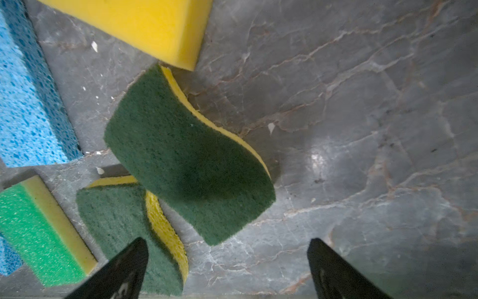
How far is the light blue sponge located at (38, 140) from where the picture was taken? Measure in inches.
Around 5.5 inches.
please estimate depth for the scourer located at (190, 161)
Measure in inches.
Around 4.3 inches.
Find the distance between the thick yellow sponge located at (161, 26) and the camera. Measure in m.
Around 0.082 metres.
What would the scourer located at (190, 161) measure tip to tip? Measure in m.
Around 0.113 metres.
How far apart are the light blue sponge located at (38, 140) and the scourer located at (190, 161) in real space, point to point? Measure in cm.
Around 13.7 centimetres.
